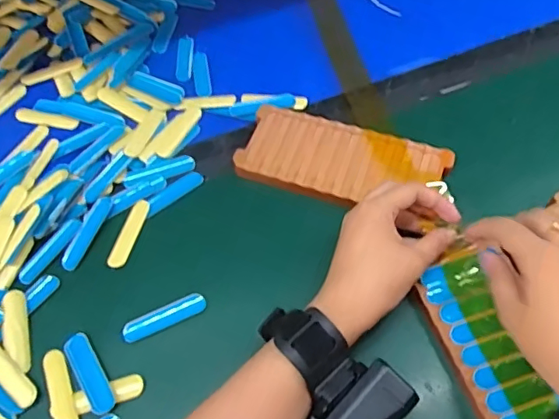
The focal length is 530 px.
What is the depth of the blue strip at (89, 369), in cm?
36.6
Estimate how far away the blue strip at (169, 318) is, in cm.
39.1
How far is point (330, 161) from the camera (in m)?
0.446
